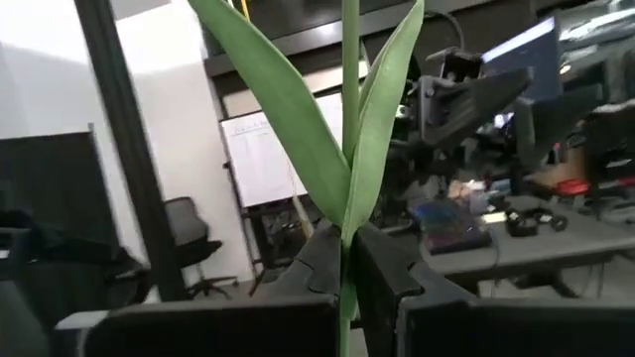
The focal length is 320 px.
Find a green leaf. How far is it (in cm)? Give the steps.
Pixel: (268, 72)
Edge pixels: (265, 113), (305, 87)
Apparent size = √((305 - 265)² + (113 - 87)²) = 48 px
Actual size ≈ 1.5 cm
Depth = focal length · actual size / apparent size = 320 · 1.5 / 48 = 10.0 cm
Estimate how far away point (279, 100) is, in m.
0.10
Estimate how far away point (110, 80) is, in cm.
42.7
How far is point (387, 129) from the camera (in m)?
0.11
